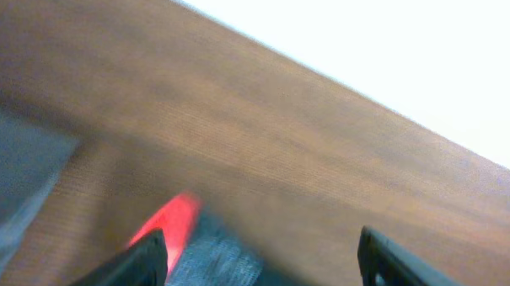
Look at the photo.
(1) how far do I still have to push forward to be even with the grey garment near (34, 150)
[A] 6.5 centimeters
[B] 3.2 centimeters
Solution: A
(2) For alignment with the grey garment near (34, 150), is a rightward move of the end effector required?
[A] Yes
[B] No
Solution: B
